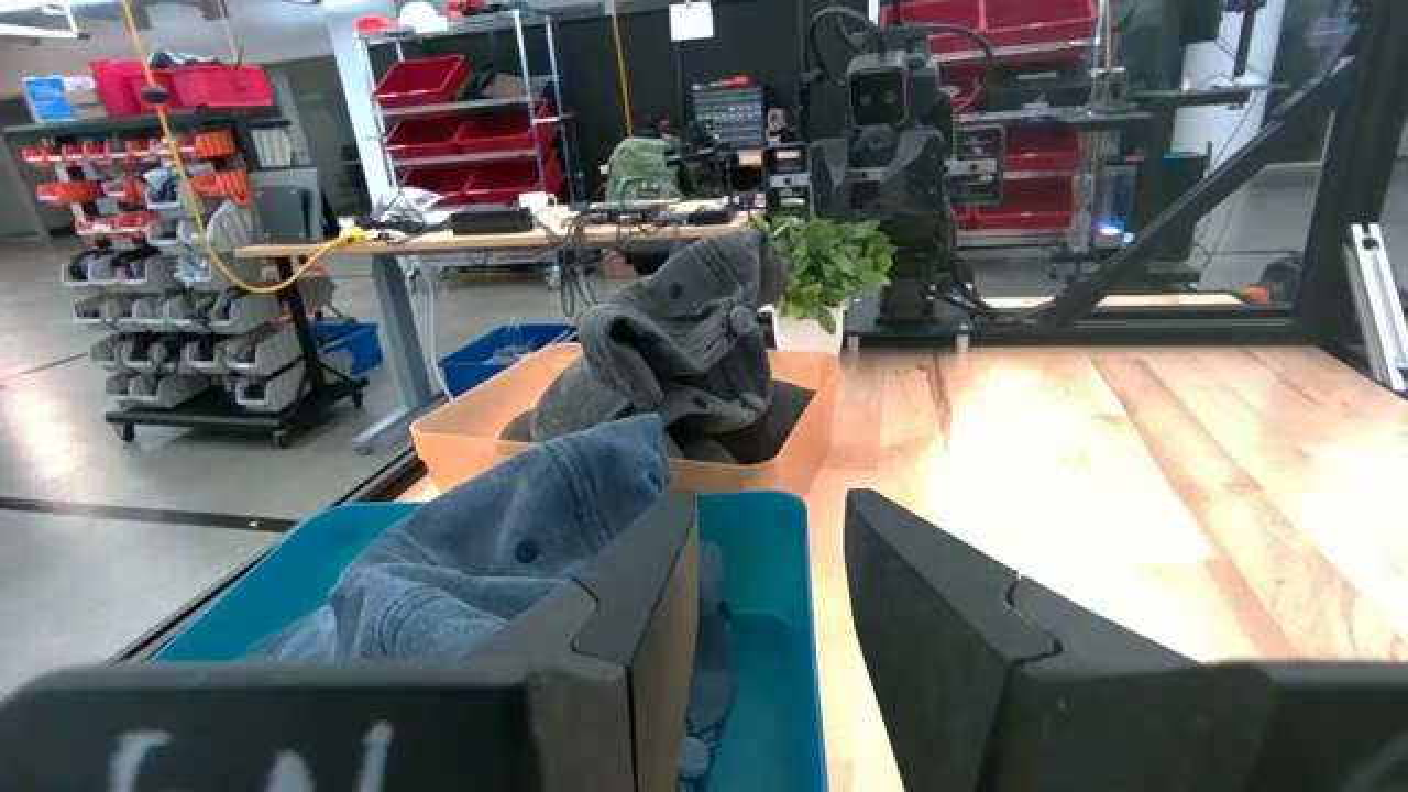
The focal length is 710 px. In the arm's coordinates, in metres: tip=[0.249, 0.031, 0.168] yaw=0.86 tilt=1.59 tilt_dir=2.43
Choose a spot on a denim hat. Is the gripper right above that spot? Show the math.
Denim hat: pixel (496, 559)
Where the gripper would land: below the image
Gap right in the image ≈ -0.103 m
Gap up in the image ≈ 0.153 m
Image right, in the arm's axes = (cos(yaw), sin(yaw)) = (cos(0.86), sin(0.86)) = (0.652, 0.758)
Image up, in the arm's axes = (-sin(yaw), cos(yaw)) = (-0.758, 0.652)
Move = gap right · image right + gap up · image up = -0.103 · (0.652, 0.758) + 0.153 · (-0.758, 0.652) = (-0.183, 0.022) m
New position = tip + move = (0.249, 0.031) + (-0.183, 0.022) = (0.066, 0.053) m
Distance to move = √((-0.183)² + 0.022²) = 0.184 m
Lined up (within 0.02 m)? 0.184 ≥ 0.02, so no
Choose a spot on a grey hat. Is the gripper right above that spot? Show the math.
Grey hat: pixel (672, 355)
Where the gripper would land: below the image
Gap right in the image ≈ -0.034 m
Gap up in the image ≈ 0.265 m
Image right, in the arm's axes = (cos(yaw), sin(yaw)) = (cos(0.86), sin(0.86)) = (0.652, 0.758)
Image up, in the arm's axes = (-sin(yaw), cos(yaw)) = (-0.758, 0.652)
Move = gap right · image right + gap up · image up = -0.034 · (0.652, 0.758) + 0.265 · (-0.758, 0.652) = (-0.223, 0.147) m
New position = tip + move = (0.249, 0.031) + (-0.223, 0.147) = (0.026, 0.178) m
Distance to move = √((-0.223)² + 0.147²) = 0.267 m
Lined up (within 0.02 m)? 0.267 ≥ 0.02, so no
